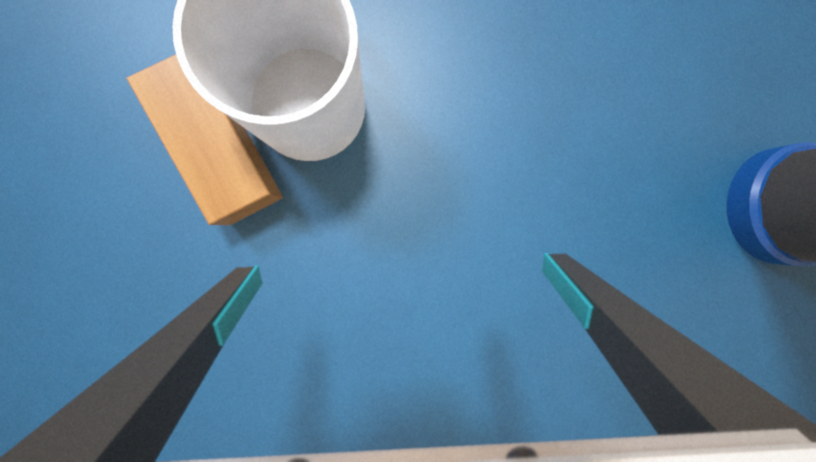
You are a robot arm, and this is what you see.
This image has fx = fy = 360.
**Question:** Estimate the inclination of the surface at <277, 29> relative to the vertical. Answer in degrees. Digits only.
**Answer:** 0

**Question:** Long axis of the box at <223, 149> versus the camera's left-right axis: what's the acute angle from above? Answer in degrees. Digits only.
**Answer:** 62

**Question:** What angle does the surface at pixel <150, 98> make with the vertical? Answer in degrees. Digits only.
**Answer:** 90

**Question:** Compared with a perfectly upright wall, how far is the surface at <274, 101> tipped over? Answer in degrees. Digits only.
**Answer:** 90

